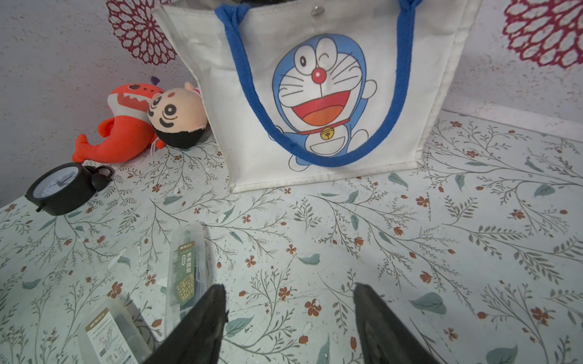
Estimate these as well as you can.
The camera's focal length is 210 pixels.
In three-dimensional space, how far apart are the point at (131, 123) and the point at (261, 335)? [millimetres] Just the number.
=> 437
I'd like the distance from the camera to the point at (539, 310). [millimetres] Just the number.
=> 212
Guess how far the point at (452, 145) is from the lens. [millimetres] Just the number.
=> 363
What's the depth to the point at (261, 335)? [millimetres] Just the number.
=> 227
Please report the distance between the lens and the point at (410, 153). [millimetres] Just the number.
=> 339
